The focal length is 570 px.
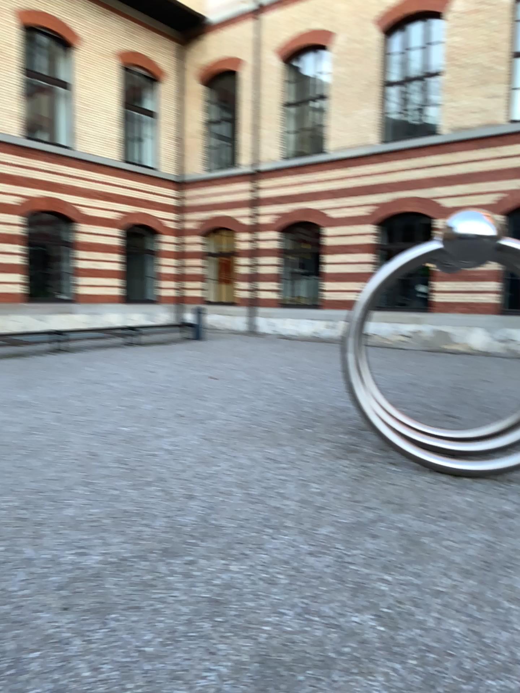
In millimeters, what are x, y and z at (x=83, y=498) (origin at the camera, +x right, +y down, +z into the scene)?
(-1239, 1128, 4051)

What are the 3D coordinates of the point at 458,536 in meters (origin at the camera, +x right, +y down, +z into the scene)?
(1.25, 1.24, 3.59)

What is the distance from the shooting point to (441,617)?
272 centimetres

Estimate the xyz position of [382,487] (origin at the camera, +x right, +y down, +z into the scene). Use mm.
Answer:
(959, 1157, 4461)

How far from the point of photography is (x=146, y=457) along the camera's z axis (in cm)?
494

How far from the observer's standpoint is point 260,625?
264 centimetres

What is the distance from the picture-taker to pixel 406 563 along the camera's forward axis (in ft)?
10.6

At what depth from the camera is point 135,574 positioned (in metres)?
3.04

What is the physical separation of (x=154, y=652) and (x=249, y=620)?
464mm

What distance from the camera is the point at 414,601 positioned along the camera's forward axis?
2848mm

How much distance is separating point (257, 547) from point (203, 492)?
934mm

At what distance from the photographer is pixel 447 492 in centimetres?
435

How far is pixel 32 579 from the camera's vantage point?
2969mm

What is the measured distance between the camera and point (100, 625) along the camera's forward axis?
2.60m
